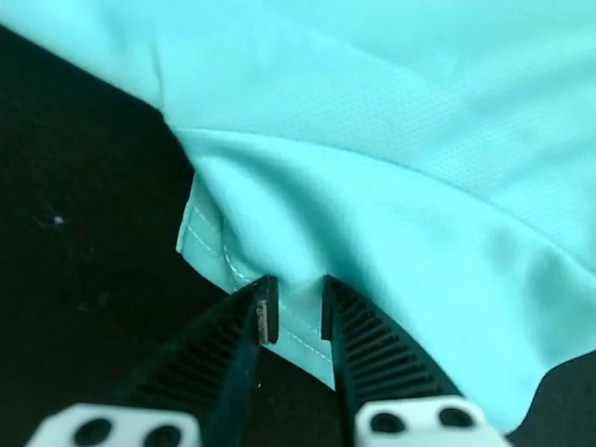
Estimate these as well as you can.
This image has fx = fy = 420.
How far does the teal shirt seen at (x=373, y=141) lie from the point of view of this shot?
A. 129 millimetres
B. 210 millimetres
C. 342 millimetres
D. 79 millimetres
A
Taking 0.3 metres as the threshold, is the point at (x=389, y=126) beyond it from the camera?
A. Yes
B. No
B
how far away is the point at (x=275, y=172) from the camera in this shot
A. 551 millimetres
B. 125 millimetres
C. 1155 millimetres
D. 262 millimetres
B
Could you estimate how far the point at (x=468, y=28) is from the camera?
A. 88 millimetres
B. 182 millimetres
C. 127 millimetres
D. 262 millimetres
C
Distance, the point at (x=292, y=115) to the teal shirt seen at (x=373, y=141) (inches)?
1.0 inches
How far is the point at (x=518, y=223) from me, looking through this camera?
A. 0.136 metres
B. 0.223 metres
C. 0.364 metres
A
